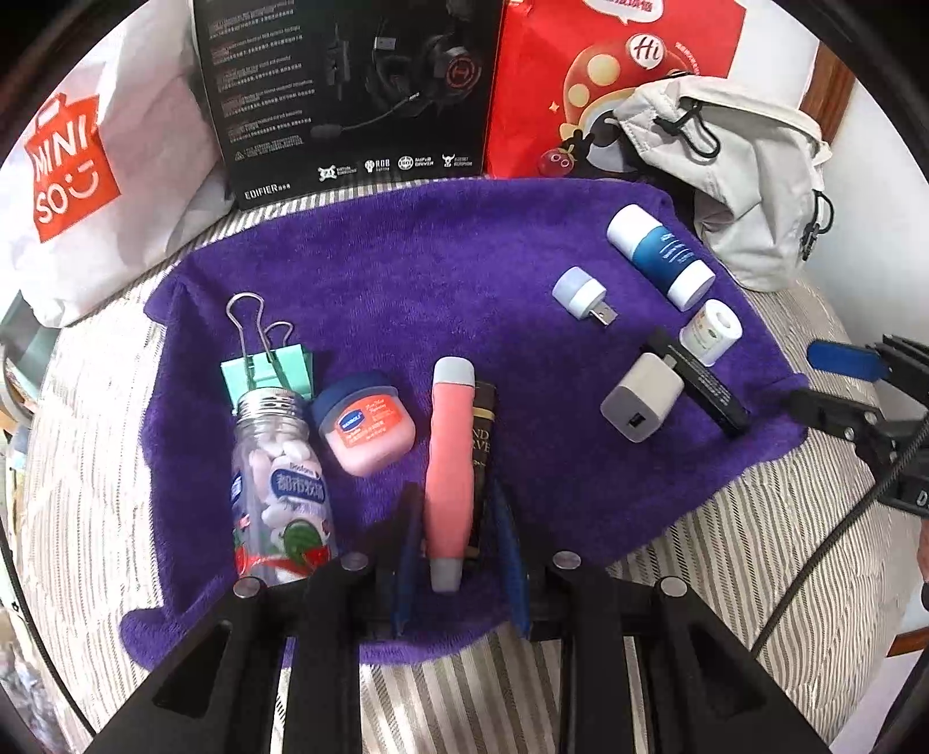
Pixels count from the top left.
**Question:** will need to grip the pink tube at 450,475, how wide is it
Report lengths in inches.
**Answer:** 0.6 inches

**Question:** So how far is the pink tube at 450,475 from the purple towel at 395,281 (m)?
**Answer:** 0.120 metres

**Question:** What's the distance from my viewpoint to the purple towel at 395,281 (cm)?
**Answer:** 18.9 centimetres

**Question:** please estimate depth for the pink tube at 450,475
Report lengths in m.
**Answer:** 0.119 metres

